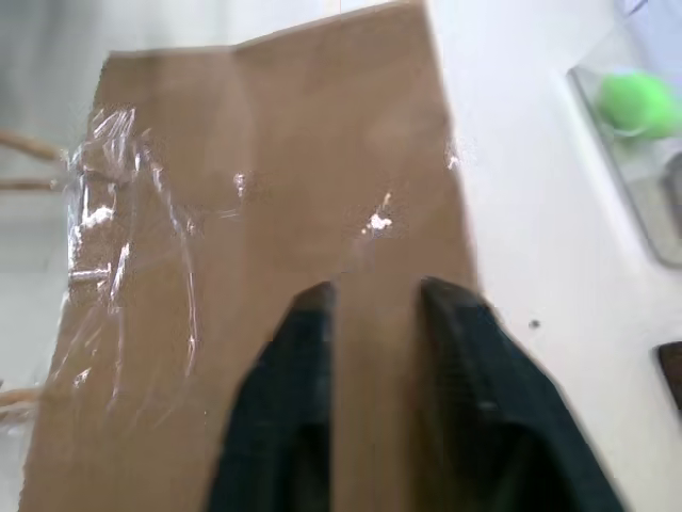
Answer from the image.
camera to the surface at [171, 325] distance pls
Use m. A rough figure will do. around 0.10 m
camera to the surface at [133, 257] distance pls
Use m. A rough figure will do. around 0.11 m
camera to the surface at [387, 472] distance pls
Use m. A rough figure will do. around 0.07 m
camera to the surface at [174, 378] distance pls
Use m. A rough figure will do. around 0.10 m
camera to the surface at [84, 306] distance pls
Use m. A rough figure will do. around 0.11 m
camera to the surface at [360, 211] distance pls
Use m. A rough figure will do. around 0.12 m
